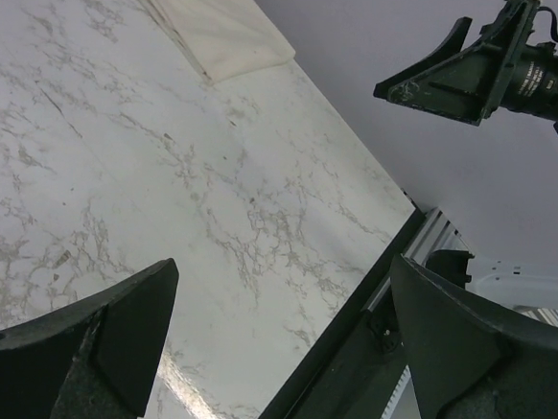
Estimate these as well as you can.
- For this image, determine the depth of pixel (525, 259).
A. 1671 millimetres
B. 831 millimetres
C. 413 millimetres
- B
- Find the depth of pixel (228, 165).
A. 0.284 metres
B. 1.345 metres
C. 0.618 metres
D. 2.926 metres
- C
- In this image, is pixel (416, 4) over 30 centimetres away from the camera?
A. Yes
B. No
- A
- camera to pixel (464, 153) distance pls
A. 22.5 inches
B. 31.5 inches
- B
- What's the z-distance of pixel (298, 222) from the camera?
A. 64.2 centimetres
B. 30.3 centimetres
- A
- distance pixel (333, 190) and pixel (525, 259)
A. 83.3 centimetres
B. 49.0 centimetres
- B
